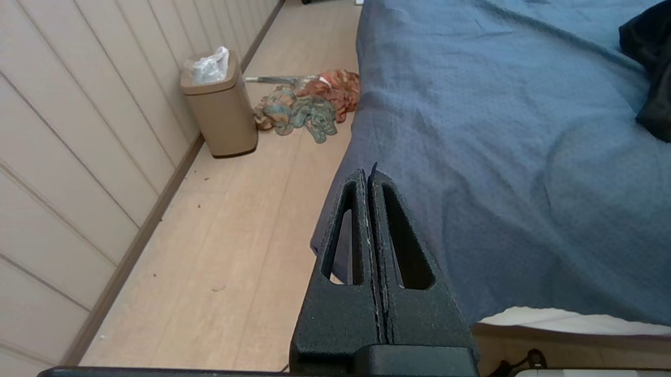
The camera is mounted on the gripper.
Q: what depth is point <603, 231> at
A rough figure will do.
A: 13 inches.
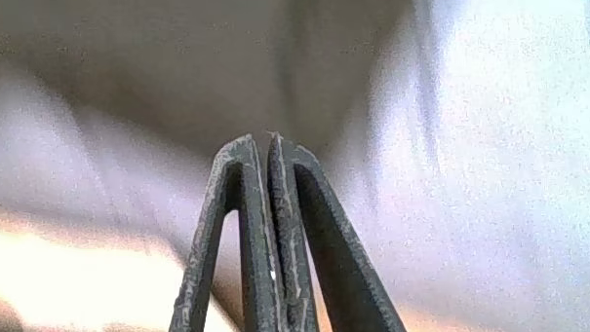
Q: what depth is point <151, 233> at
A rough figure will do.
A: 13 inches.
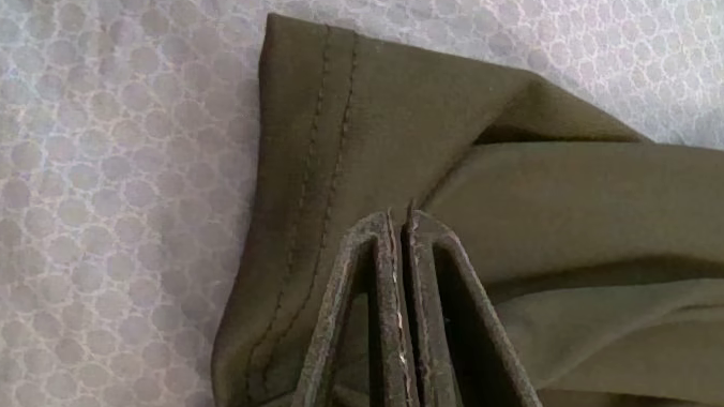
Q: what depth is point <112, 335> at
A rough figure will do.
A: 6 inches.
